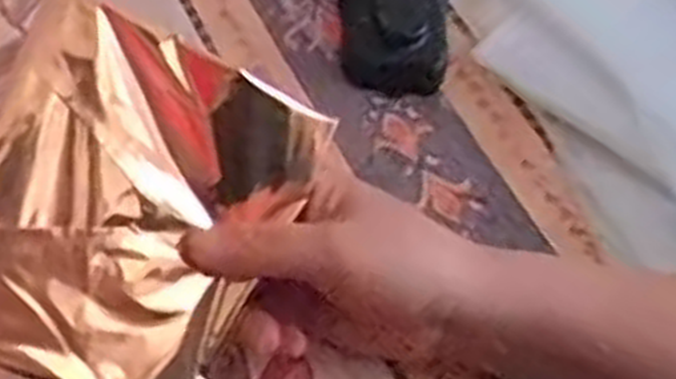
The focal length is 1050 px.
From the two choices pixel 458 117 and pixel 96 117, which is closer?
pixel 96 117

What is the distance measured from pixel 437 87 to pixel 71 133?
203 mm

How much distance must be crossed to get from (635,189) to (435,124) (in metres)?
0.094

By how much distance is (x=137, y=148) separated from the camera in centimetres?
38.2

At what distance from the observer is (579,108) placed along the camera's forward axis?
507 millimetres

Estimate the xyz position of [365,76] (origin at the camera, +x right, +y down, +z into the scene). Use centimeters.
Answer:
(1.3, -5.5, 51.2)

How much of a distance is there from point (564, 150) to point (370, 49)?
10.3 centimetres

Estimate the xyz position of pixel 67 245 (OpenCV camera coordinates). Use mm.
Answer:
(-98, 20, 373)

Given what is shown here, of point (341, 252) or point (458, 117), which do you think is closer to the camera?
point (341, 252)

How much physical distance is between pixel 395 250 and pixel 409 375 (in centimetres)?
7.0

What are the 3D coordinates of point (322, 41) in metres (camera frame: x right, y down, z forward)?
(-0.008, -0.073, 0.518)

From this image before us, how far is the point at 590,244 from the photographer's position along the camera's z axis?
0.481 m

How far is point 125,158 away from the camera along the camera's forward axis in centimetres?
38.3

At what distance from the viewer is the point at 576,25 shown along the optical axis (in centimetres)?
53.2

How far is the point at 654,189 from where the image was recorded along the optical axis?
0.494 metres

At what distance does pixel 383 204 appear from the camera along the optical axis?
1.359ft

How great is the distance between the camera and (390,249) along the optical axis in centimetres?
39.7

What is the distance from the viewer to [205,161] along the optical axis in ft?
1.284

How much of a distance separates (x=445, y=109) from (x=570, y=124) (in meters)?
0.058

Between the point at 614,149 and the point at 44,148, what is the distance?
0.872 ft

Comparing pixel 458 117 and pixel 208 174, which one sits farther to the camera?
pixel 458 117
